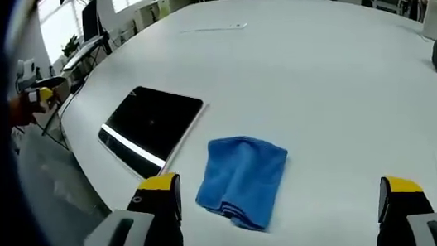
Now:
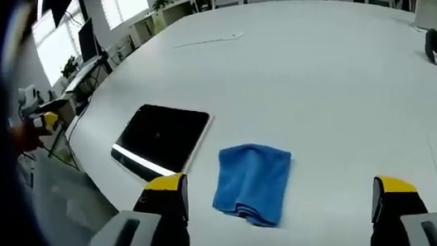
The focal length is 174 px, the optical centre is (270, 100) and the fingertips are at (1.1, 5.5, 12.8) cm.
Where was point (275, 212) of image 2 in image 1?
[264, 214]
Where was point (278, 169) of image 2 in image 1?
[272, 166]
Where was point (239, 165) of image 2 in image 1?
[230, 158]
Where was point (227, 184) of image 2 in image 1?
[214, 178]
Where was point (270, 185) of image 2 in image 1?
[261, 183]
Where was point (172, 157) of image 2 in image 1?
[160, 143]
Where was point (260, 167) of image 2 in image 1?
[252, 162]
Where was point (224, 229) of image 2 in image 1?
[206, 229]
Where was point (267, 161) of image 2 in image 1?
[261, 157]
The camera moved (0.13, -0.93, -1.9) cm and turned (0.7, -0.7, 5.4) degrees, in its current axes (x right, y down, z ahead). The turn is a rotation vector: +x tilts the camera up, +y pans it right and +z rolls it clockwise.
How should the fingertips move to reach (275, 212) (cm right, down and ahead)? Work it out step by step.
In image 1: (264, 214)
Lens distortion: too large to triangulate
Estimated depth: about 15.8 cm
Right of the camera: about 0.5 cm
Down from the camera: about 11.9 cm
Offset = (right, down, depth) - fingertips = (0.5, 11.9, 15.8) - (1.1, 5.5, 12.8) = (-0.6, 6.4, 3.0) cm
Would closing now pinch that exact spot? no
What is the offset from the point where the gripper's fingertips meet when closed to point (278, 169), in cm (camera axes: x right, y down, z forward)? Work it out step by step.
In image 1: (272, 166)
Lens distortion: small
With the camera's turn undone = (272, 166) rotated by (-0.7, 0.7, -5.4) degrees = (280, 168)
Shift in x = 280 - 278 = 2 px, too small to triangulate
Estimated depth: about 19.8 cm
Right of the camera: about 1.0 cm
Down from the camera: about 8.3 cm
Offset = (right, down, depth) - fingertips = (1.0, 8.3, 19.8) - (1.1, 5.5, 12.8) = (-0.1, 2.8, 7.0) cm
Would closing now pinch that exact spot? no
